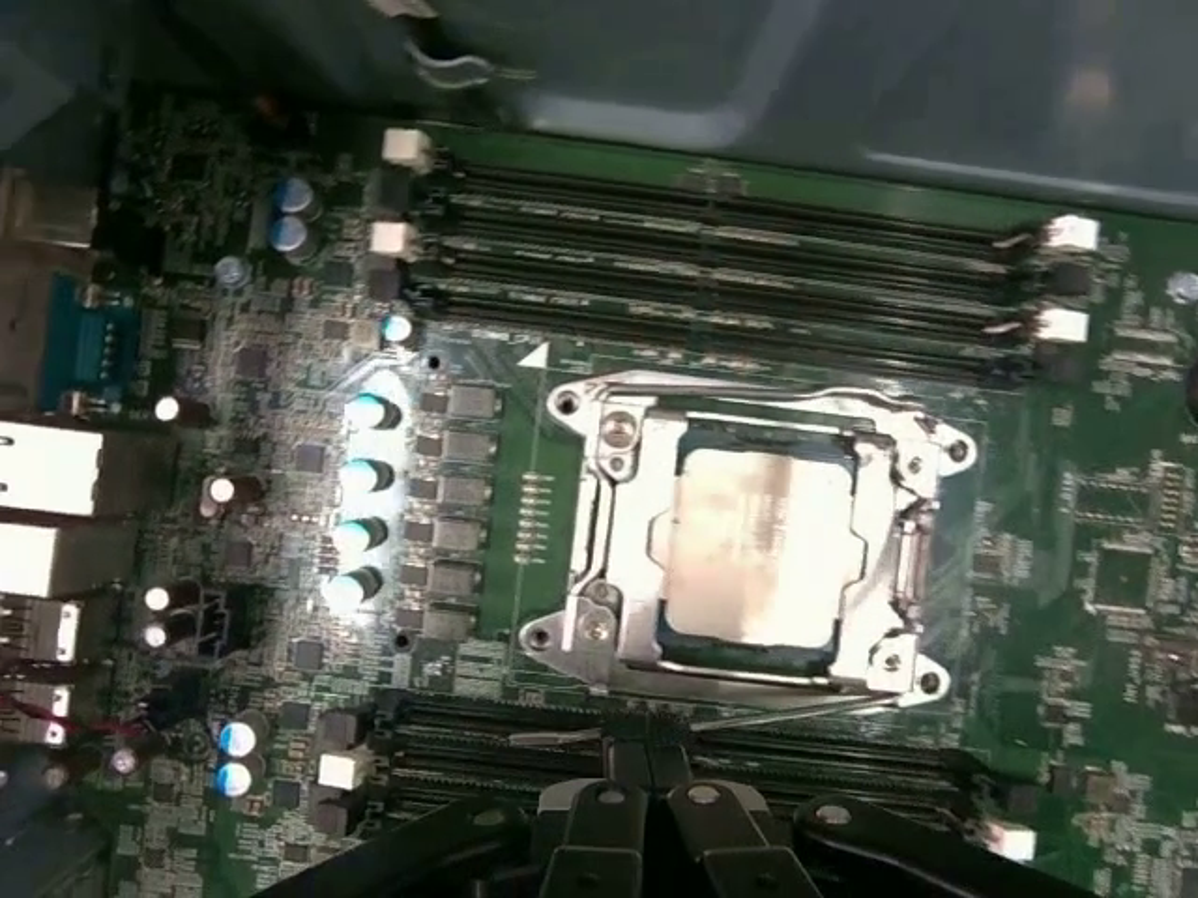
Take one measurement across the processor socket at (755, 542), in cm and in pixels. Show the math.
True span ≈ 8.2 cm
Edge pixels: (576, 525), (924, 559)
Span in the image = √((924 − 576)² + (559 − 525)²) = 350 px
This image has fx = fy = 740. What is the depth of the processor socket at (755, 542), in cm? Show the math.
Depth = focal length × true span ÷ span in the image = 740 × 8.2 ÷ 350 = 17.3 cm
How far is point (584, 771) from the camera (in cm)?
17.2
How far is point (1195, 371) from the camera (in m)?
0.180
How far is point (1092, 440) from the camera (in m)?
0.181
